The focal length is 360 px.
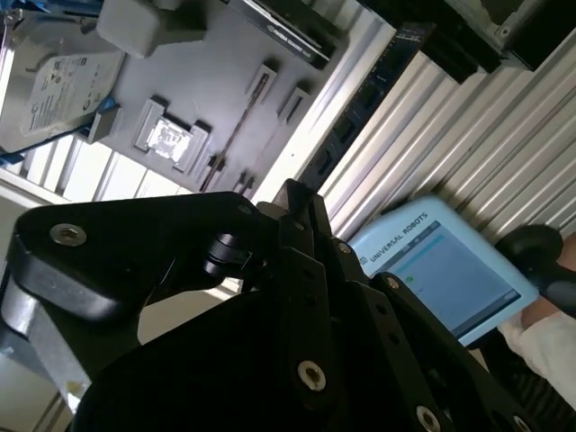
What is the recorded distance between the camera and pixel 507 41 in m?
0.18

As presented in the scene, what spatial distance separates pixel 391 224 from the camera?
14.96 inches

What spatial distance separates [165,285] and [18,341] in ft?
0.10

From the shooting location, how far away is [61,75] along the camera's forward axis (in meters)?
0.25

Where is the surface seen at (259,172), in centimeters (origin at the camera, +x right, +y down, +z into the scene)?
(-3.0, -4.6, 38.0)

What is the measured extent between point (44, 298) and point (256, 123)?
0.31 meters

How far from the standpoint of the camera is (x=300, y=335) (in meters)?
0.07

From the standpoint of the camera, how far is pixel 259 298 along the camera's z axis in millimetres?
88

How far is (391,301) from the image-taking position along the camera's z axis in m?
0.10

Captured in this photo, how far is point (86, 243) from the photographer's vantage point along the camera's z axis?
0.07 m

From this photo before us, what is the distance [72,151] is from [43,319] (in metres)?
0.38

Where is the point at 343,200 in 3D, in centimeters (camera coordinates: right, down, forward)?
(6.3, -1.7, 40.4)

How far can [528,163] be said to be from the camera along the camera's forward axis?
1.249ft

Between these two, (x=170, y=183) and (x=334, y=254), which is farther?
(x=170, y=183)

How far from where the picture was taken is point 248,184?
377 millimetres

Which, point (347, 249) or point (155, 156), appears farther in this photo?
point (155, 156)

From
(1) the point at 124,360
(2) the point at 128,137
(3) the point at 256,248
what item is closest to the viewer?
(1) the point at 124,360

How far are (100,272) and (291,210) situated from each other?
0.07m

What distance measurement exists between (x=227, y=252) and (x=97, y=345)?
0.04 metres

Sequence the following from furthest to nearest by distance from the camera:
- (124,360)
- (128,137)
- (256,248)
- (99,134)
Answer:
(128,137), (99,134), (256,248), (124,360)

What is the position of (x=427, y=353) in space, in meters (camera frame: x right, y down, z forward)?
(0.037, 0.037, 0.094)

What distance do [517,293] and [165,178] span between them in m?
0.43

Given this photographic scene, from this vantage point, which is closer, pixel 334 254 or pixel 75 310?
pixel 75 310
